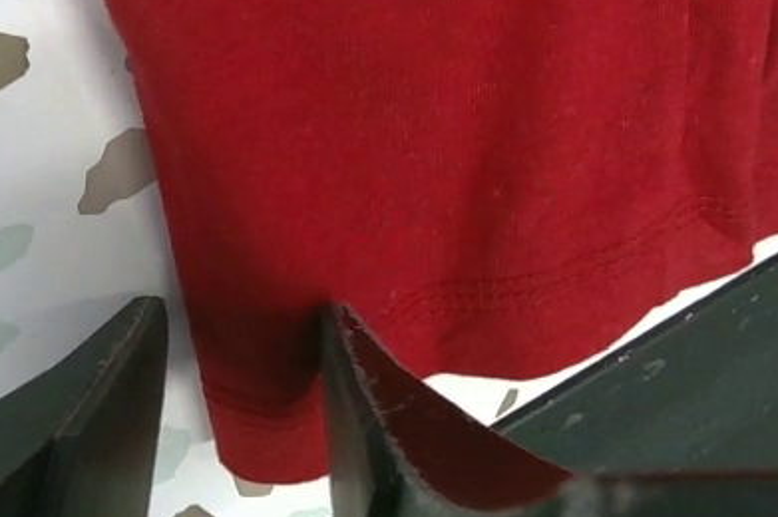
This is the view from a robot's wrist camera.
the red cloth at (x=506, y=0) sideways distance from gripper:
Right 5 centimetres
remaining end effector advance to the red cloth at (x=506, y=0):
4 centimetres
